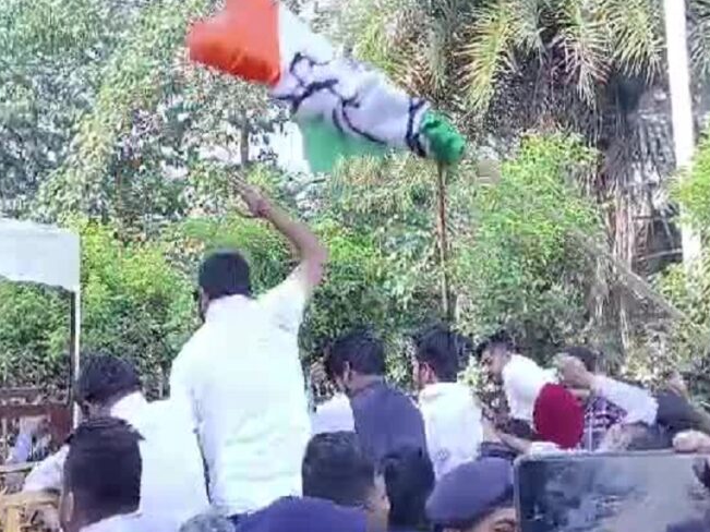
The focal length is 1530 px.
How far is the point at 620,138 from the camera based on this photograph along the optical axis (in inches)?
562

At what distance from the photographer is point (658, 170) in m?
14.2

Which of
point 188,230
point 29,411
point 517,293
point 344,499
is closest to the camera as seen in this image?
point 344,499

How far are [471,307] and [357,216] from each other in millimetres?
1973

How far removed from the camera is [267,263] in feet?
44.2

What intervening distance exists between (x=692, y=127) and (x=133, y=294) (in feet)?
16.6

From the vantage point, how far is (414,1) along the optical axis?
13.6 metres

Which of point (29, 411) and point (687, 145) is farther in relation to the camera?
point (687, 145)

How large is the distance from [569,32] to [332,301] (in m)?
3.11

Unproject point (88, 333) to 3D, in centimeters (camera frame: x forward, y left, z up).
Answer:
(1353, 236, -60)

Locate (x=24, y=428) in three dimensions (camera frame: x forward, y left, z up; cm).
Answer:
(759, 165, -81)

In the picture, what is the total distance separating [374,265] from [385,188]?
2.31 feet

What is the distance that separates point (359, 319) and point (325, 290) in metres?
0.46

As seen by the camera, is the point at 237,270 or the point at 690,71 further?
the point at 690,71

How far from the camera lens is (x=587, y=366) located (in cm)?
662

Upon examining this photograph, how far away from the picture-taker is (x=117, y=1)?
1823 cm

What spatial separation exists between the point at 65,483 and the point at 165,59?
13.1 metres

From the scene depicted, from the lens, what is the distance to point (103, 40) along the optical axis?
1842 centimetres

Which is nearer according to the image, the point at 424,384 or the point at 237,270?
the point at 237,270

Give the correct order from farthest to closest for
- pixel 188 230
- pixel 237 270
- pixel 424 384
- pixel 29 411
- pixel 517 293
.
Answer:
pixel 188 230
pixel 517 293
pixel 29 411
pixel 424 384
pixel 237 270

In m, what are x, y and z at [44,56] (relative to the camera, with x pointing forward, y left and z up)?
(19.28, 3.93, 2.66)

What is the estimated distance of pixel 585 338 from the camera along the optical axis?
12531 mm

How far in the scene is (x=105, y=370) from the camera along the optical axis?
14.9 feet
